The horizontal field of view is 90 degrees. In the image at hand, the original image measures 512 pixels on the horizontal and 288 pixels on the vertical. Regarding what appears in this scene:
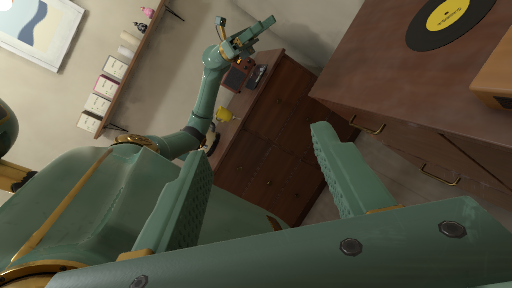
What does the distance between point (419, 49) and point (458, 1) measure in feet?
0.356

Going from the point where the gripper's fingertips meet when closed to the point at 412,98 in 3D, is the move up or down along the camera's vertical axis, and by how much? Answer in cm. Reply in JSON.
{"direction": "up", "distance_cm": 9.5}

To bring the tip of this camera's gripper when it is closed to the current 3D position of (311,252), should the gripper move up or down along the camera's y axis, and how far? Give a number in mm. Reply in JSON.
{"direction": "down", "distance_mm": 20}

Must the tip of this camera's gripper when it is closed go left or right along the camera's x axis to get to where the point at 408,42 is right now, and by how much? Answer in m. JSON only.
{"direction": "right", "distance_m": 0.349}

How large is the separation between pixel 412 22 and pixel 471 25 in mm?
156

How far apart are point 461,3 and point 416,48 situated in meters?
0.105

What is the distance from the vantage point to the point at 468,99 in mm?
417

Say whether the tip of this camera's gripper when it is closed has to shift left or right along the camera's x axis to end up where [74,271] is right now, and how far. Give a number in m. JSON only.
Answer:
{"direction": "left", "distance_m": 0.053}

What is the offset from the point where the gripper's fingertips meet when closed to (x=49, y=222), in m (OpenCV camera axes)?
(-0.224, 0.080, 0.122)

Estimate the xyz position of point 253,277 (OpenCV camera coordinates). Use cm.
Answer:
(-0.1, 2.9, 5.5)

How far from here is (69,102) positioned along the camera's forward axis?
1644mm

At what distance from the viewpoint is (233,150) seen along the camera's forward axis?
1495 millimetres

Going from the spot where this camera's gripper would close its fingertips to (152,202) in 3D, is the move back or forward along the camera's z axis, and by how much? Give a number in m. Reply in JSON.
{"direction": "forward", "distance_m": 0.205}

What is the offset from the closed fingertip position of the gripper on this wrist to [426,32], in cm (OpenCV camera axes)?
(36.8, -24.6, 40.3)

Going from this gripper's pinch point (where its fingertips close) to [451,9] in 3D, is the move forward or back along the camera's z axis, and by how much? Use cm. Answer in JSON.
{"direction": "forward", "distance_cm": 37.3}

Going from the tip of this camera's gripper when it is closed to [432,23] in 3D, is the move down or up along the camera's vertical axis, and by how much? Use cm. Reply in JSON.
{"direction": "up", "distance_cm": 26.4}

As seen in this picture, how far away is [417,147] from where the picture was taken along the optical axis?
2.280ft

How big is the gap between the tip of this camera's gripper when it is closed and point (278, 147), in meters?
1.422

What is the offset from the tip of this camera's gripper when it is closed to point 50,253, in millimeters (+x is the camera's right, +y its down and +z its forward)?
(-192, 97, 84)

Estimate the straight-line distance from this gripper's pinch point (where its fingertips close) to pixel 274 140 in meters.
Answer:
1.400
